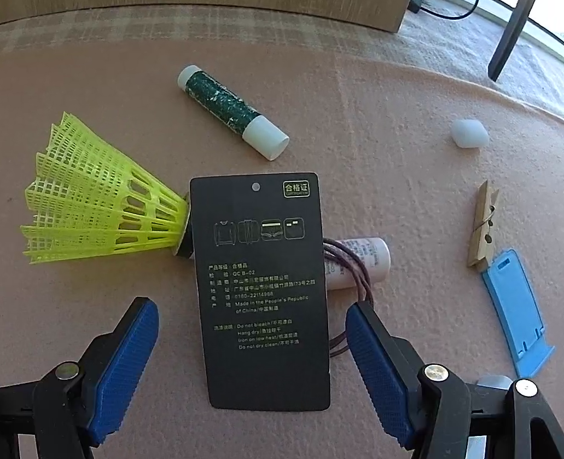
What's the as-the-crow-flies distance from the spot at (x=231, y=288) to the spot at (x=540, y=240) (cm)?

22.2

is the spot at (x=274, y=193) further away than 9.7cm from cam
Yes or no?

yes

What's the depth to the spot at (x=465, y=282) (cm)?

16.7

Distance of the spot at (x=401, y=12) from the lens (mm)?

231

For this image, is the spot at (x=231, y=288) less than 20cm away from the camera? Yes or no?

yes

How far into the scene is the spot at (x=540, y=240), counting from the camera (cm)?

19.4

